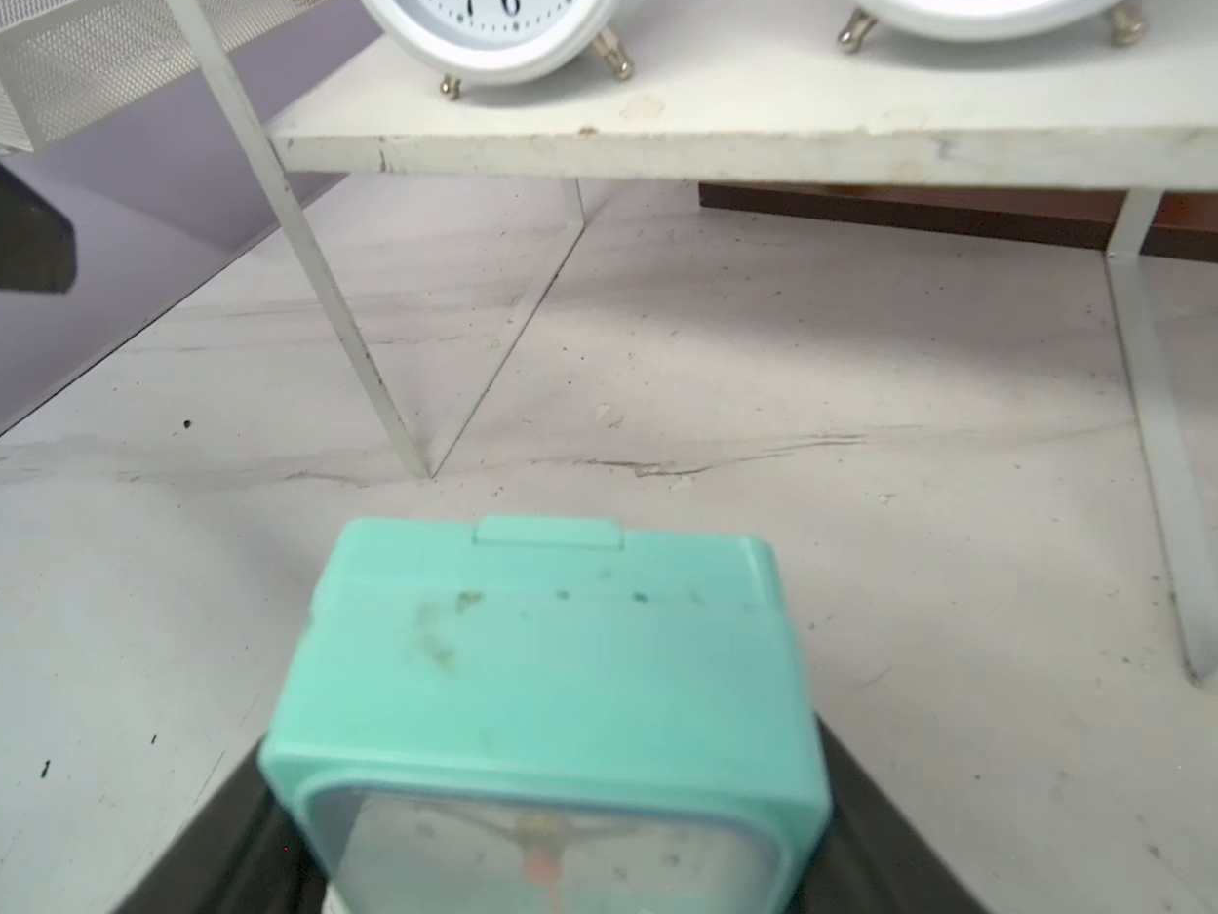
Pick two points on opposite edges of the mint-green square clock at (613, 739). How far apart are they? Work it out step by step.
Real span: about 5.8 cm
Endpoints: (266, 739), (817, 739)
Span in pixels = 817 - 266 = 551 px
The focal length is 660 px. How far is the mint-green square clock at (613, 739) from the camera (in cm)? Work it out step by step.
Depth = focal length * real span / span in pixels = 660 * 5.8 / 551 = 6.9 cm
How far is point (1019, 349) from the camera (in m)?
0.291
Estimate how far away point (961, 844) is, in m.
0.181
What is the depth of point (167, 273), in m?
0.560
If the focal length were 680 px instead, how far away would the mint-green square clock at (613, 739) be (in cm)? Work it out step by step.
Depth = focal length * real span / span in pixels = 680 * 5.8 / 551 = 7.2 cm
